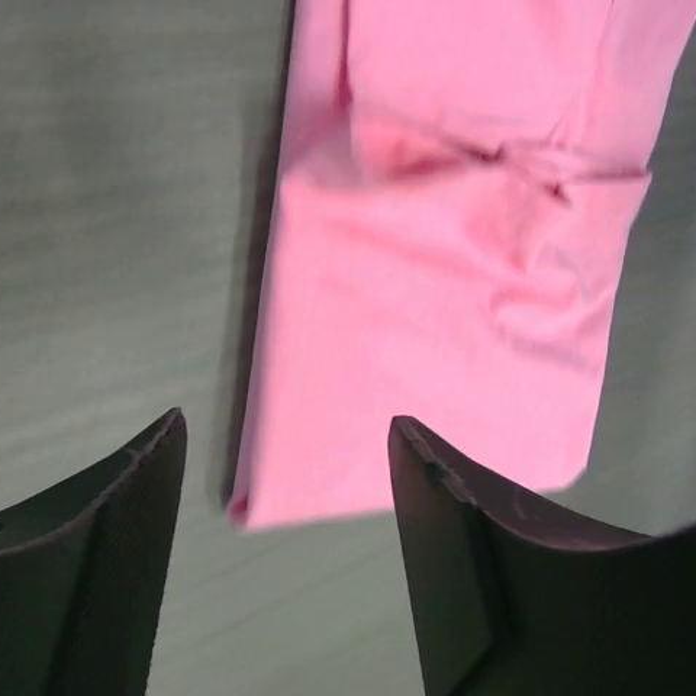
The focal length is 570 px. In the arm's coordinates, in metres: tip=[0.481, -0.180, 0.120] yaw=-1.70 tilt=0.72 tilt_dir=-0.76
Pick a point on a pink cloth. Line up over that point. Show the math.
Pink cloth: at (469, 138)
Going straight down, the gripper lands at: (179, 327)
Gap right in the image ≈ 0.136 m
Gap up in the image ≈ 0.076 m
Image right, in the arm's axes = (cos(yaw), sin(yaw)) = (cos(-1.70), sin(-1.70)) = (-0.129, -0.992)
Image up, in the arm's axes = (-sin(yaw), cos(yaw)) = (0.992, -0.129)
Move = gap right × image right + gap up × image up = 0.136 × (-0.129, -0.992) + 0.076 × (0.992, -0.129) = (0.058, -0.145) m
Goal = tip + move = (0.481, -0.180) + (0.058, -0.145) = (0.539, -0.325) m
Distance to move = √(0.058² + (-0.145)²) = 0.156 m
Already lined up (within 0.02 m)? 0.156 ≥ 0.02, so no
